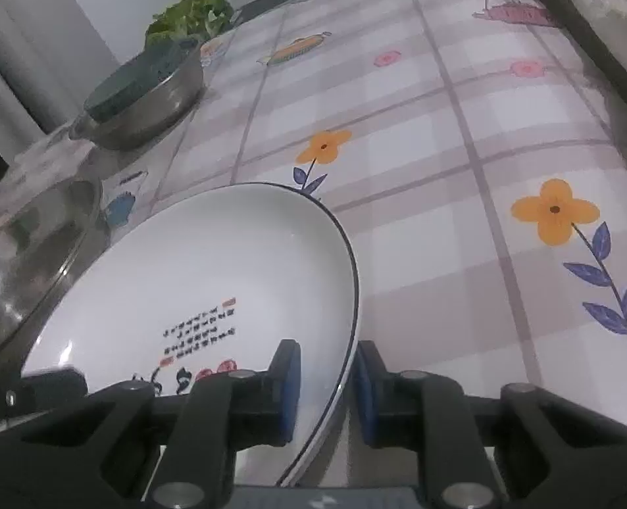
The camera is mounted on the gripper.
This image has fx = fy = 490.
distance the surface at <29, 168> and the surface at <164, 344>
(Unit: m)
about 0.611 metres
The surface at <26, 95> from the surface at <352, 179>, distance, in m?
about 1.869 metres
What is the Euclidean distance between the surface at <434, 446> and the surface at <581, 436>, in m?
about 0.027 metres
